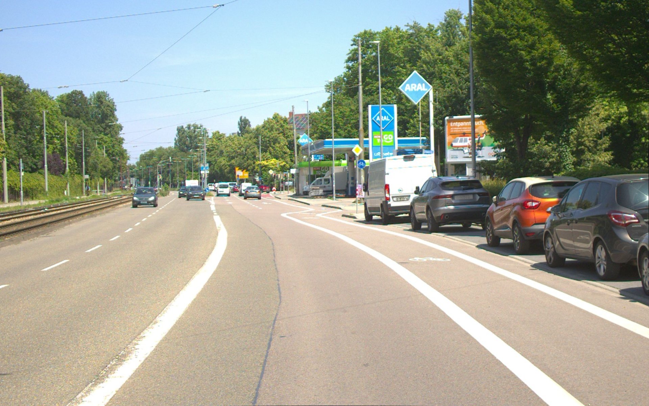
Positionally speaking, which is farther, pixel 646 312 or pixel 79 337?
pixel 646 312

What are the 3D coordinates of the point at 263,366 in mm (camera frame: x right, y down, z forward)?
(-490, 1380, 9606)

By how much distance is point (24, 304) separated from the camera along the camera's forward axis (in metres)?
14.7

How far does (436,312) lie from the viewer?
1379 centimetres

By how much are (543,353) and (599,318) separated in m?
3.05

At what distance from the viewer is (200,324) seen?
481 inches

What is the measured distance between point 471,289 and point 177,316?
5.56 meters

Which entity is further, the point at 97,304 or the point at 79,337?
the point at 97,304

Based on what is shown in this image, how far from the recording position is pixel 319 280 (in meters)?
17.9

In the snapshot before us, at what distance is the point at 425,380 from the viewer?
8999mm

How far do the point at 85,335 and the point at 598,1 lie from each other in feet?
63.7

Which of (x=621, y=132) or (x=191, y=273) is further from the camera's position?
(x=621, y=132)

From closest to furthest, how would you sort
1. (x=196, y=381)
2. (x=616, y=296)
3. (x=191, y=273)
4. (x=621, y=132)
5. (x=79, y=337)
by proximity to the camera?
(x=196, y=381) → (x=79, y=337) → (x=616, y=296) → (x=191, y=273) → (x=621, y=132)

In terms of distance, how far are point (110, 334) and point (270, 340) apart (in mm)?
1690

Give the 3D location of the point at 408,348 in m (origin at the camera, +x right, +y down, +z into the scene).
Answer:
(0.79, 1.37, 10.67)

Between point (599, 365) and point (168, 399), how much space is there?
13.1 feet

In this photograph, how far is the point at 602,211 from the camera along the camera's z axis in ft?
60.4

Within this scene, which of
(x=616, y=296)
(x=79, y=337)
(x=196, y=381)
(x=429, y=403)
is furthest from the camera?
(x=616, y=296)

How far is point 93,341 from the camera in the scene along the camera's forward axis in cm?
1104

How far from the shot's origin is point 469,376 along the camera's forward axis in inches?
365

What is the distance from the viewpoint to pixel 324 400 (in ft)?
26.4

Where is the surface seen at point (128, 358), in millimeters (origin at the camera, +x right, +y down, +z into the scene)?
(-1691, 1380, 10098)

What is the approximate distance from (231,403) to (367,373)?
1717 mm
